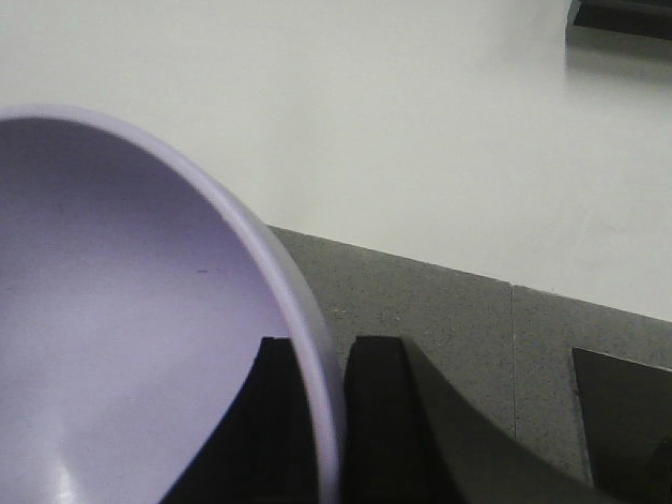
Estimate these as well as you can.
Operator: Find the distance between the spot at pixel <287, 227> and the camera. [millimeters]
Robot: Estimated at 723 mm.
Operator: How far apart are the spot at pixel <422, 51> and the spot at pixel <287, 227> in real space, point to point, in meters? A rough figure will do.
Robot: roughly 0.29 m
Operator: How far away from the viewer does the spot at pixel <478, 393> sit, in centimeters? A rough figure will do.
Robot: About 50 cm from the camera.
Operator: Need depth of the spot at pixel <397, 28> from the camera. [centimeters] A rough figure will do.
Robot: 57 cm or so.
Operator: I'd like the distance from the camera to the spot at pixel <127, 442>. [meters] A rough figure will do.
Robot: Roughly 0.15 m.
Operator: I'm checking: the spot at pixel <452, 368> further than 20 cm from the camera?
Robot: Yes
